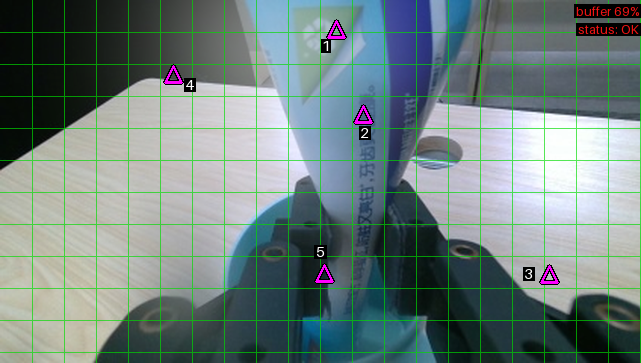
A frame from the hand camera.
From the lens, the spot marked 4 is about 114.7 centimetres away.
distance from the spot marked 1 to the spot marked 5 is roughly 5.5 centimetres
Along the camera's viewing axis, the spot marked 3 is 21.6 centimetres out.
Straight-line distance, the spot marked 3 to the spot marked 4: 122.5 centimetres.
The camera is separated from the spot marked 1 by 5.2 centimetres.
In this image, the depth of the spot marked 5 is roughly 8.1 centimetres.
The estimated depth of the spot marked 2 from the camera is 6.2 centimetres.
